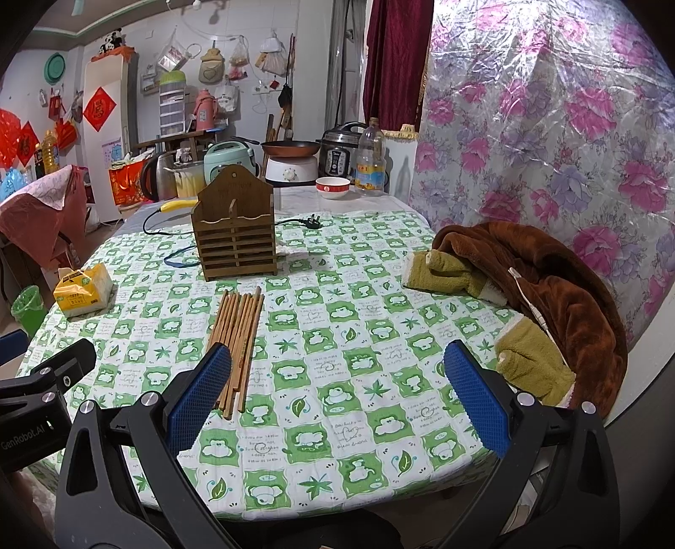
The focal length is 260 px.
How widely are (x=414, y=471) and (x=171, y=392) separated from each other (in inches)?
9.57

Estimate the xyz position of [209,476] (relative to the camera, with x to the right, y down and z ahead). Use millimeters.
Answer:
(-128, 204, 172)

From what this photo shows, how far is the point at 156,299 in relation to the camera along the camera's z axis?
1.269ft

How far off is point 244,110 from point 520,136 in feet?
7.92

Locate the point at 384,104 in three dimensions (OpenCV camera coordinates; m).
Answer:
(0.211, -0.749, 0.987)

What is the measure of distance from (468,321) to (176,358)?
44.7cm

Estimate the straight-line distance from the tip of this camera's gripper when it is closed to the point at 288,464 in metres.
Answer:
0.18

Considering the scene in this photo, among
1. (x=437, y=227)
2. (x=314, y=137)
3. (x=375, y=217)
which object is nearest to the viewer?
(x=375, y=217)

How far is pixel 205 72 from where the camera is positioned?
64.19 inches

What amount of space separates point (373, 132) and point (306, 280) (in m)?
0.67

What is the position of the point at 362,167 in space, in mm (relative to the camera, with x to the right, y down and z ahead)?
(88, -372, 884)

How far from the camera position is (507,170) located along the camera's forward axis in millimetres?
460

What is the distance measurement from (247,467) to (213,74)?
2.71 meters

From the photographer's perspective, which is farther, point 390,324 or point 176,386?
point 390,324

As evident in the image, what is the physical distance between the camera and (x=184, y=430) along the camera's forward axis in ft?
0.21

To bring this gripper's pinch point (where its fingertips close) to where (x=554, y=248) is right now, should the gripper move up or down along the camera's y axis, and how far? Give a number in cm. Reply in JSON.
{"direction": "up", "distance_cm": 7.6}

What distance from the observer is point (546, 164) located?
37.9cm

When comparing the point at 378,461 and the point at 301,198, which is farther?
the point at 301,198

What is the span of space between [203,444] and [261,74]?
267.1 cm

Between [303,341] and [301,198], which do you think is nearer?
[303,341]

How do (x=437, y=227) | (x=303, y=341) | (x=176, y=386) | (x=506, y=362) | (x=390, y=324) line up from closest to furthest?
1. (x=176, y=386)
2. (x=506, y=362)
3. (x=303, y=341)
4. (x=390, y=324)
5. (x=437, y=227)

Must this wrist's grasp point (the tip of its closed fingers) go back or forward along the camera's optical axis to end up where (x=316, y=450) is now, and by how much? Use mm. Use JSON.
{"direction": "forward", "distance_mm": 87}

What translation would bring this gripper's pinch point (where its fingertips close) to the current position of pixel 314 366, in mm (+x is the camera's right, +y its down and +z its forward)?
(-30, 85, 182)

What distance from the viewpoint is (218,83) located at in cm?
177.0

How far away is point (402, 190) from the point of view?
1029 mm

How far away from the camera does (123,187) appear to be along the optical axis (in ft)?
4.74

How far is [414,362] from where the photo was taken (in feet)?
1.04
